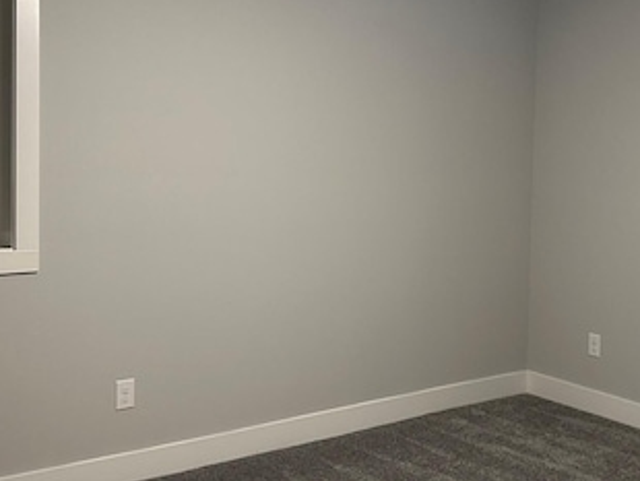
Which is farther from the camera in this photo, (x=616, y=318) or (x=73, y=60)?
(x=616, y=318)

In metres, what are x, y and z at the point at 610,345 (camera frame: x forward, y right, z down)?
(4.84, 1.55, 0.57)

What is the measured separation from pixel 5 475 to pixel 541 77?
335 cm

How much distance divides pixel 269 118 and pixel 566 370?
7.29 feet

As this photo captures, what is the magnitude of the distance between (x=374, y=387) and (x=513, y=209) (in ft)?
4.29

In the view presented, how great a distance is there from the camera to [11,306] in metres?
3.74

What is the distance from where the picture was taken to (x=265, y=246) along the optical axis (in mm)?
4368

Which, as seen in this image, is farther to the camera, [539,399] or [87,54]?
[539,399]

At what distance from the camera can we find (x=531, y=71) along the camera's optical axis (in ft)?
17.0

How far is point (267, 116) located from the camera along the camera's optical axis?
4308mm

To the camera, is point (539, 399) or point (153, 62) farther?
point (539, 399)

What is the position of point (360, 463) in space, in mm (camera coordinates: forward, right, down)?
(4228, 188, 995)

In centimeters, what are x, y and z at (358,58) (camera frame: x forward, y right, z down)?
(456, 19, -90)

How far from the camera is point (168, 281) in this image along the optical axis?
411cm

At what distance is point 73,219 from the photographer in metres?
3.85

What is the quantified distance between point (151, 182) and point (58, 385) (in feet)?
2.90

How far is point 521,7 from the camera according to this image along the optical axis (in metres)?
5.10

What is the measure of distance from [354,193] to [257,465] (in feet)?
4.46

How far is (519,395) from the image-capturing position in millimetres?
5314

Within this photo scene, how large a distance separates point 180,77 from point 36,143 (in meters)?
0.67

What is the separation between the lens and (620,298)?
477 cm
